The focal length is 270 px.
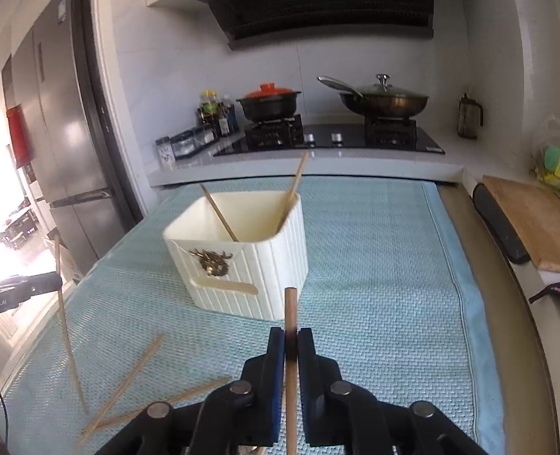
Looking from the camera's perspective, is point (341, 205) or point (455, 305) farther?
point (341, 205)

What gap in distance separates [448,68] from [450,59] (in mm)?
49

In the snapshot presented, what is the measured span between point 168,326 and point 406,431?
0.366 m

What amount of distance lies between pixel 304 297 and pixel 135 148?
0.821m

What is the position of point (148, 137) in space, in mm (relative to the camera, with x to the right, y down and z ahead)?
(-493, -353, 885)

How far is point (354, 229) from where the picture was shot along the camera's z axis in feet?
1.618

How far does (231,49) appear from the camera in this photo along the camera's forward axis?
3.399 feet

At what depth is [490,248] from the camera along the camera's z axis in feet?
1.255

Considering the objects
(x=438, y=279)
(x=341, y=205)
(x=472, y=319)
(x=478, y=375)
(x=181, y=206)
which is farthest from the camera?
(x=181, y=206)

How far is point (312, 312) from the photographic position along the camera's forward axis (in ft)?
1.112

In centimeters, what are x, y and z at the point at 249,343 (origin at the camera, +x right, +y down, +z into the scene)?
(-3.8, 14.2, 30.7)

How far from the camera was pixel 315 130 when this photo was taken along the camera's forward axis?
1021mm

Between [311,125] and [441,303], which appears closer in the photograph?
[441,303]

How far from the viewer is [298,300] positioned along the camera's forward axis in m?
0.359

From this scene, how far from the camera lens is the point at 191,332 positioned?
33.4 centimetres

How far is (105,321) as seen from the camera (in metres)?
0.372

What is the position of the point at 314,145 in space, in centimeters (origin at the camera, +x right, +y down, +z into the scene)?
(10.3, -25.5, 79.9)

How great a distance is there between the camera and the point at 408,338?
275 mm

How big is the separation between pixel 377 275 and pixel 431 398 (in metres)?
0.204

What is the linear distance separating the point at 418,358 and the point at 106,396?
401 mm

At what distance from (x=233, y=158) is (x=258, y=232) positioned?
491 millimetres

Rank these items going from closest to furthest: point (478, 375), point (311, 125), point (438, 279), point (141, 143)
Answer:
point (478, 375), point (438, 279), point (141, 143), point (311, 125)

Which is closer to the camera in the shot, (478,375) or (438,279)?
(478,375)
